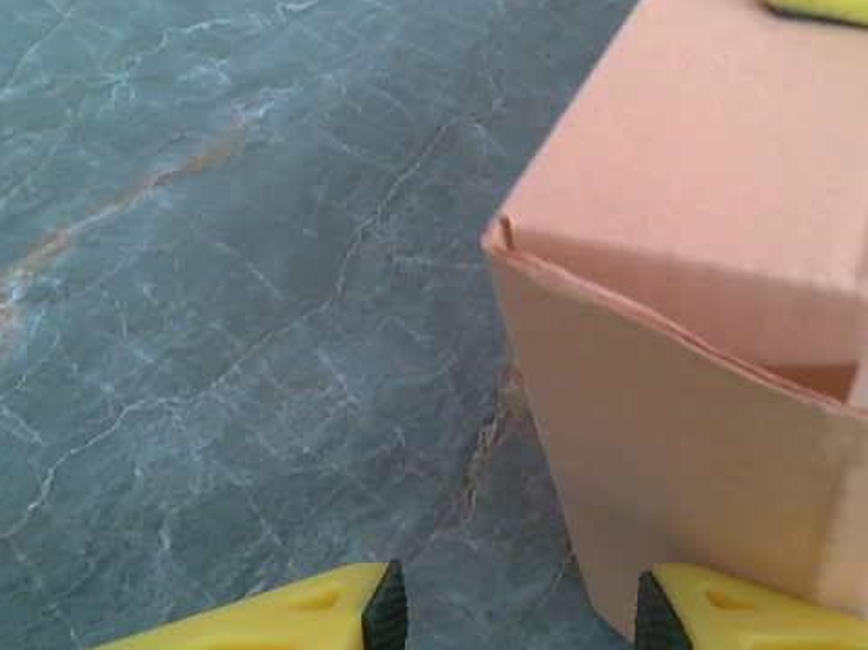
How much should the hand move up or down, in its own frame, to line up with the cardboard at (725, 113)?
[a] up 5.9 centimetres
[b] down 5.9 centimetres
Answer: [a] up 5.9 centimetres
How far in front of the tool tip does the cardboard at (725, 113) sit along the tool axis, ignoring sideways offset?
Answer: 1.5 centimetres.
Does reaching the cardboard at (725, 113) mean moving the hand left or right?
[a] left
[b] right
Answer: [b] right
